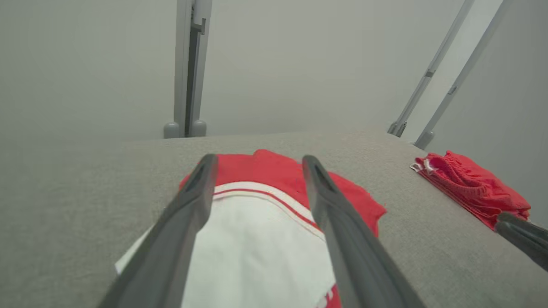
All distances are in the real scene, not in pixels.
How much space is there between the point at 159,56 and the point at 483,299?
1.927ft

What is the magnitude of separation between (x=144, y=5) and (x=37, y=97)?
259 millimetres

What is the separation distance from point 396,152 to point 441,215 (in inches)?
6.25

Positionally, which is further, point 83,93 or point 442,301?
point 83,93

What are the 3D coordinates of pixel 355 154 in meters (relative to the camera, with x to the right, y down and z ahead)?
(0.137, 0.001, 0.384)

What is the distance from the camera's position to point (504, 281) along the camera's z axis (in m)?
0.239

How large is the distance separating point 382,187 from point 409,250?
98 millimetres

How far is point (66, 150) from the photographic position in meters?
0.245

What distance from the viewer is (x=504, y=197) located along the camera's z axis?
0.311 metres

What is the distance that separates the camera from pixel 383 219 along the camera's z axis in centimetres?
26.5

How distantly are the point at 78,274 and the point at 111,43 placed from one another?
0.406 metres

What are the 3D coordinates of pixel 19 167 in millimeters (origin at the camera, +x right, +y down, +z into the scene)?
(-261, 14, 210)

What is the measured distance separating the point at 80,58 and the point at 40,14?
0.269ft

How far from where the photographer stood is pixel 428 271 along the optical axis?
223 millimetres

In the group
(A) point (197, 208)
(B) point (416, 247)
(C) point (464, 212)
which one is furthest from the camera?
(C) point (464, 212)

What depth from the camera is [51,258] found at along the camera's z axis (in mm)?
149

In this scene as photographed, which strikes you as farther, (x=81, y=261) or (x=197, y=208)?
(x=81, y=261)

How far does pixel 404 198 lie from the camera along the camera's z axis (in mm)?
313

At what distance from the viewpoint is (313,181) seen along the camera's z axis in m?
0.089

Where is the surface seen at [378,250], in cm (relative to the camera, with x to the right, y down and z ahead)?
(2.9, 2.7, 6.4)

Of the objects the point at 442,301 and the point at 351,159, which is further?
the point at 351,159

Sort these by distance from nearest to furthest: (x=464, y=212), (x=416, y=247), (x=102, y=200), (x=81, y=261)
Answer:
(x=81, y=261) → (x=102, y=200) → (x=416, y=247) → (x=464, y=212)

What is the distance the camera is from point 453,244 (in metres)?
0.263
